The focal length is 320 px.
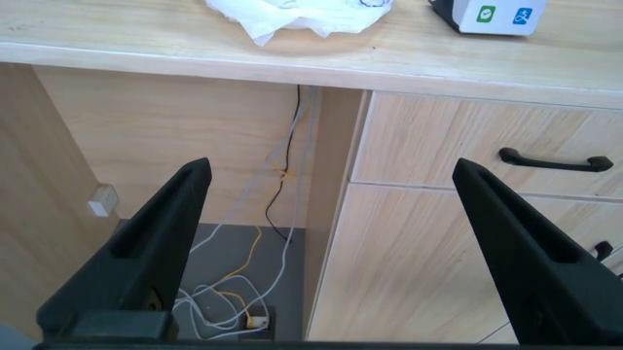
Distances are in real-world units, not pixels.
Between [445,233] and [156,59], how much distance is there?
1.477 feet

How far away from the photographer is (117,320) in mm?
64

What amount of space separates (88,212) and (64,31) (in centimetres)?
91.3

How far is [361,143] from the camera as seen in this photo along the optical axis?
1.212 ft

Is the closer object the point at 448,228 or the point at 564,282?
the point at 564,282

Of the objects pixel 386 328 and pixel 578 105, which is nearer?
pixel 578 105

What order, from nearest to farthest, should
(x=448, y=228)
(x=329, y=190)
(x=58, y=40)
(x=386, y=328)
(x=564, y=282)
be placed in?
(x=564, y=282) < (x=58, y=40) < (x=448, y=228) < (x=329, y=190) < (x=386, y=328)

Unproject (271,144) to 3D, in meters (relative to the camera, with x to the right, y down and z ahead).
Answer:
(-0.106, -0.117, 0.966)

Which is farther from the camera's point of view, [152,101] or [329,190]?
[152,101]

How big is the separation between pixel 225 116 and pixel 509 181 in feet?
2.334

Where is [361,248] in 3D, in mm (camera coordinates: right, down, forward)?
(88, 105, 516)

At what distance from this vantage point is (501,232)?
0.100 m

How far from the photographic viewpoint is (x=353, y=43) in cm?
33.3

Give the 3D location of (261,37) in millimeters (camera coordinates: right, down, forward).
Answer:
(-43, -140, 306)

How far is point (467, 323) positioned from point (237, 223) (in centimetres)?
85.3

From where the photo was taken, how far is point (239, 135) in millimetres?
946

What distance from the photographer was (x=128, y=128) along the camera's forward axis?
3.112 feet

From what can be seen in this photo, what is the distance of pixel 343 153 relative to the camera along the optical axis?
427mm

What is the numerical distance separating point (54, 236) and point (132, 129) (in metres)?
0.377

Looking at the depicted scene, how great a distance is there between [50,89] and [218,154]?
463mm

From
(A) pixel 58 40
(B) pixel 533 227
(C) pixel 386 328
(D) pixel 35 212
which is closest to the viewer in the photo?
(B) pixel 533 227

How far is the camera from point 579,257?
83mm

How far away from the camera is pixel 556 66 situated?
1.066ft
